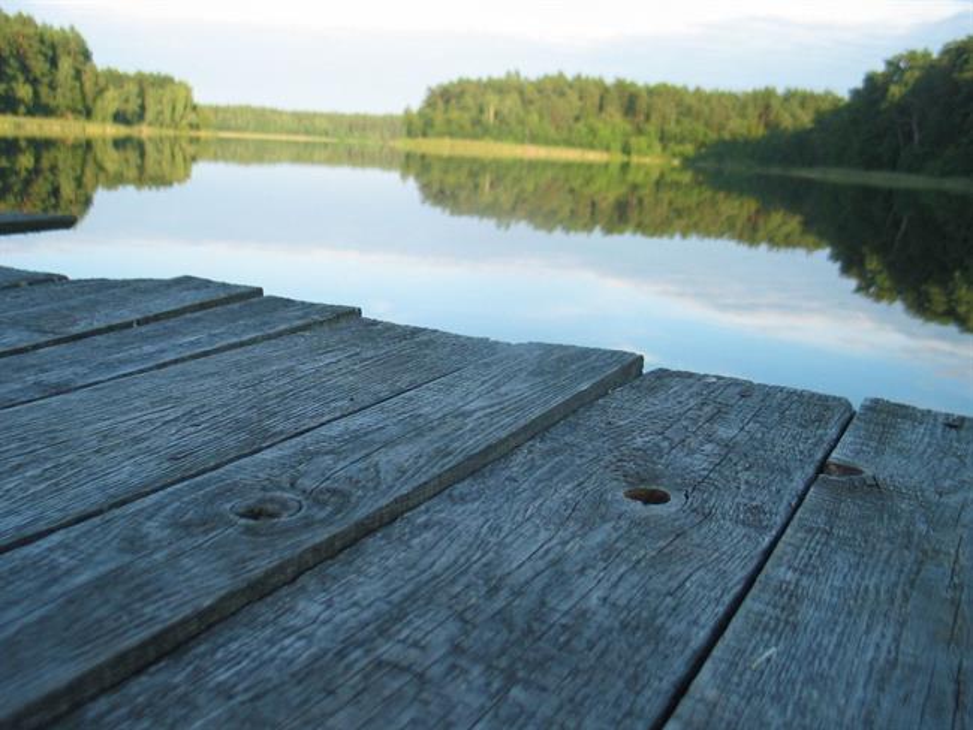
(1) how far away is the round hole in plank at pixel x=267, y=507 from the camera in this shot
Measure in cm.
Solution: 67.6
(2) Please estimate how far the round hole in plank at pixel x=267, y=507 lies from the spot at pixel x=705, y=564. Measure in cm.
Solution: 21.9
(3) Range to the spot at pixel x=463, y=519, in cm?
Solution: 67.6
(4) Distance between the spot at pixel x=966, y=539 and the spot at pixel x=758, y=557 please
Measure in cm.
Solution: 10.4
(5) Tell me the distance from the camera to the spot at pixel x=705, y=564. Measure in cm.
Solution: 67.5
(6) I want to know how far the spot at pixel x=966, y=539 is from the camera. Measure in cm.
Solution: 67.7
(7) From the camera, how far is the spot at pixel x=758, y=557, in cm?
Solution: 67.5
